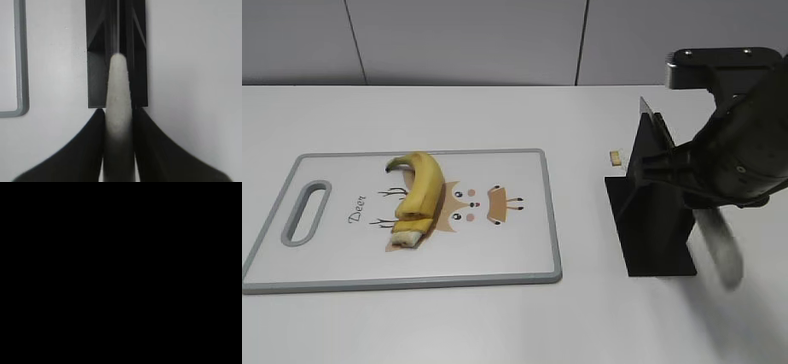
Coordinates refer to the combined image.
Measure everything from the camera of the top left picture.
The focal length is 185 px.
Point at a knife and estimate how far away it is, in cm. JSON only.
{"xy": [118, 95], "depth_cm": 11.1}
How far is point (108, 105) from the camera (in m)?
0.110
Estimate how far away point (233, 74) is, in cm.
26.0
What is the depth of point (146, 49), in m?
0.245
